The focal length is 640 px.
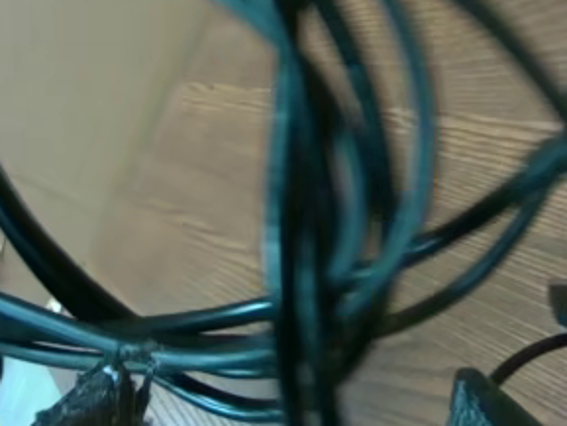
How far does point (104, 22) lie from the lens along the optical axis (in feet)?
2.819

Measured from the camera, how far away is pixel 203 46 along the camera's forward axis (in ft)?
2.974

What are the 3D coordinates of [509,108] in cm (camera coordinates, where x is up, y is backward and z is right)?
(7.3, -43.9, 15.9)

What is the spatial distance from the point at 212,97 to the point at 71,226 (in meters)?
0.277

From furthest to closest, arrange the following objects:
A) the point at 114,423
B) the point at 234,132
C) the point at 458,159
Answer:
the point at 234,132, the point at 458,159, the point at 114,423

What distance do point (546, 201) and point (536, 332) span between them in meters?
0.082

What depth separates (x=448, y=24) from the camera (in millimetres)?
520

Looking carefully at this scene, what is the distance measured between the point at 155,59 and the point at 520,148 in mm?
627

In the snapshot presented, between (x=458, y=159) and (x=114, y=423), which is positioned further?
(x=458, y=159)

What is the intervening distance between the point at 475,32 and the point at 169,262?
1.368 ft

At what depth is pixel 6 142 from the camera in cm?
82.3

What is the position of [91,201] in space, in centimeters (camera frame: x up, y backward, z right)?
(1.8, -90.8, -27.0)

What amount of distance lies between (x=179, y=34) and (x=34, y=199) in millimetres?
309

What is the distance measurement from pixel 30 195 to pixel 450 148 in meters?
0.605

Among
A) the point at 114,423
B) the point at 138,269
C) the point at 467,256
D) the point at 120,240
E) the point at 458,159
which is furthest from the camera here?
the point at 120,240

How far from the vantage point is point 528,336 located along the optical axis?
36.7 cm

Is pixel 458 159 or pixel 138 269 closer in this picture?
pixel 458 159

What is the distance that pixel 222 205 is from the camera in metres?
0.686

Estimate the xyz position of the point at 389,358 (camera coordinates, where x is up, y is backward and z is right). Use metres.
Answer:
(-0.098, -0.438, 0.072)

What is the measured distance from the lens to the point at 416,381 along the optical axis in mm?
414

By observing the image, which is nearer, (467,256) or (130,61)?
(467,256)

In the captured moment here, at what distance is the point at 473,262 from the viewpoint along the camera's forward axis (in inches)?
15.49

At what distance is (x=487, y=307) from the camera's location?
0.394 meters
